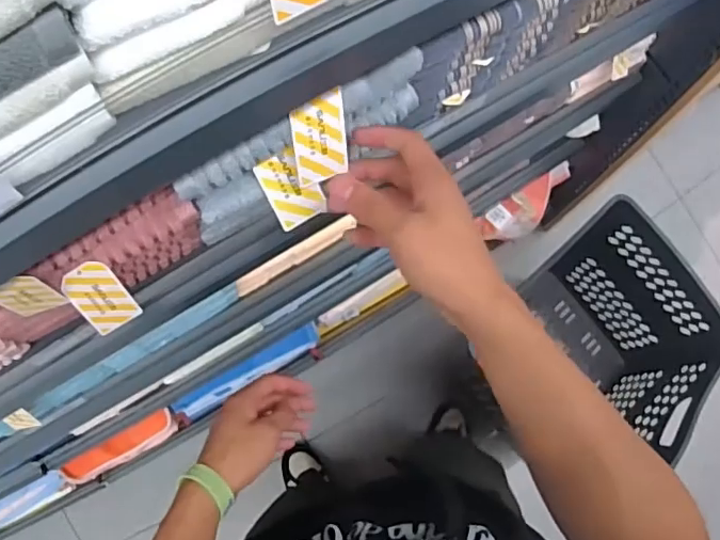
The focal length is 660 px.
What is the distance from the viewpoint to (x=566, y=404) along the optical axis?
1.273 feet

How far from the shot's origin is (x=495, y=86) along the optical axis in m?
0.612

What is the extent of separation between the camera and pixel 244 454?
515mm

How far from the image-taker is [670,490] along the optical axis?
14.60 inches

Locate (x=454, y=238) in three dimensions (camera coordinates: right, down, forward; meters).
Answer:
(0.059, -0.020, 0.408)

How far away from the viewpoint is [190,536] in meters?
0.467

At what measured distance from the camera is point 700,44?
835 mm

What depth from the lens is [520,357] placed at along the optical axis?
15.74 inches

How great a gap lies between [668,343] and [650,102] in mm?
503

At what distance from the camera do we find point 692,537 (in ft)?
1.188

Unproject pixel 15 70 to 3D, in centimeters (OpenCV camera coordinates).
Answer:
(-14.1, -8.3, 23.6)

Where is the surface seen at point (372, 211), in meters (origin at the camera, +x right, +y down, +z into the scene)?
(0.008, -0.036, 0.414)

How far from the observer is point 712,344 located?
43.29 inches
